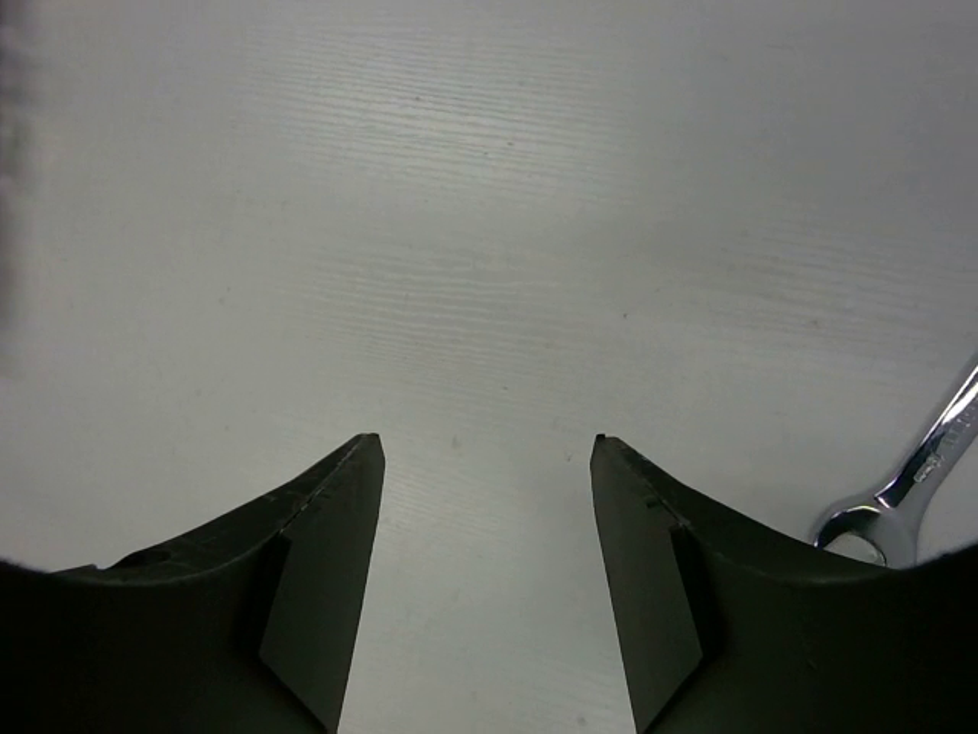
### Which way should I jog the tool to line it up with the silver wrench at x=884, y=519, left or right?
right

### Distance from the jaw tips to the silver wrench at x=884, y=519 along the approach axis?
29 millimetres

